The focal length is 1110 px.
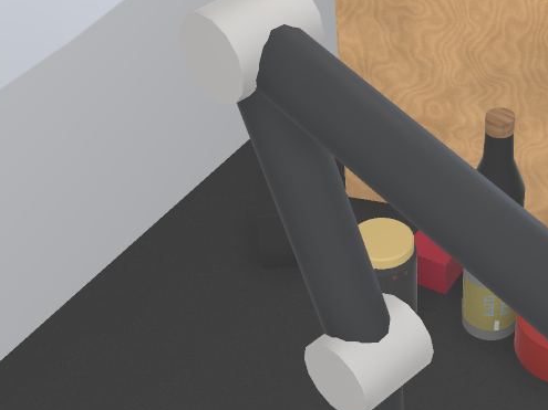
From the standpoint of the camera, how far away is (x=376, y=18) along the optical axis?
1221 millimetres

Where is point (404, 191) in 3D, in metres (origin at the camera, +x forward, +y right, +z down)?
(0.773, 0.091, -0.009)

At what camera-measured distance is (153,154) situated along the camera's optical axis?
4.957 ft

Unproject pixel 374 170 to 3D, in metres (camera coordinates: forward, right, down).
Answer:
(0.786, 0.072, -0.024)

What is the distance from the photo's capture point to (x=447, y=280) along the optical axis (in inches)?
49.11

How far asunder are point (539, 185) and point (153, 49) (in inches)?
20.54

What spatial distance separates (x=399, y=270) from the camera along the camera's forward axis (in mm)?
1158

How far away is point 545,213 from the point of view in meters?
1.313

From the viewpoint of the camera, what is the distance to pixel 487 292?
115.1 centimetres

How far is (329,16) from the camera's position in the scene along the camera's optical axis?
178.3cm

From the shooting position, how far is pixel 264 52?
830 millimetres

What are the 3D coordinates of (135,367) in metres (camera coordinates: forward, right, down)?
(1.211, -0.150, 0.177)

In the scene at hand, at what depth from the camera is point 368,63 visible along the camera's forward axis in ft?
4.146
